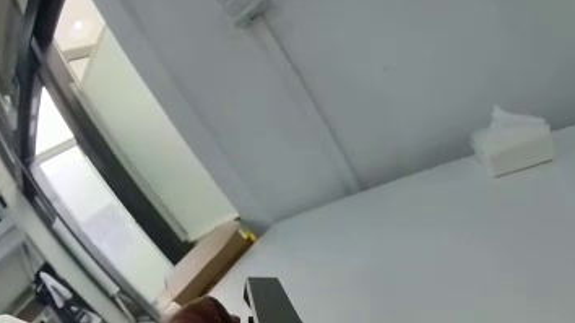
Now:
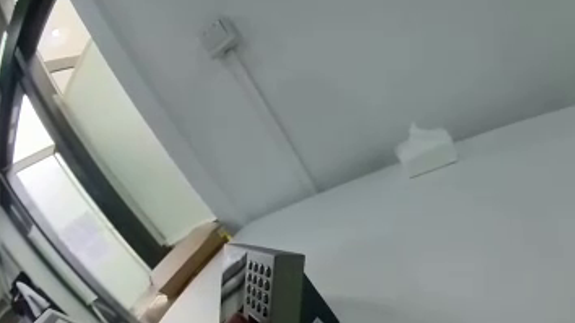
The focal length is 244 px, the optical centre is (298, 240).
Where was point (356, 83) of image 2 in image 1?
[414, 56]
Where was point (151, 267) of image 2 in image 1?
[174, 262]
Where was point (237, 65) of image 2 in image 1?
[266, 34]
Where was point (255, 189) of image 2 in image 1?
[286, 183]
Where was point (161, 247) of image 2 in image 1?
[183, 243]
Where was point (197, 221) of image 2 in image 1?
[220, 217]
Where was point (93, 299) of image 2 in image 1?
[116, 291]
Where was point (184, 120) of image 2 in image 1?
[203, 104]
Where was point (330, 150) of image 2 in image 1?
[379, 138]
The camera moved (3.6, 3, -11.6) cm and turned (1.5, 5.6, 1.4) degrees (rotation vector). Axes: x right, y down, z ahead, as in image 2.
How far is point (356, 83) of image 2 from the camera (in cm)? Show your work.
Match in image 1: (414, 56)
Lens distortion: too large to triangulate
Estimated depth: about 52.3 cm
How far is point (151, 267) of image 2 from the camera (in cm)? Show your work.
Match in image 1: (174, 262)
Lens distortion: too large to triangulate
Estimated depth: about 170.9 cm
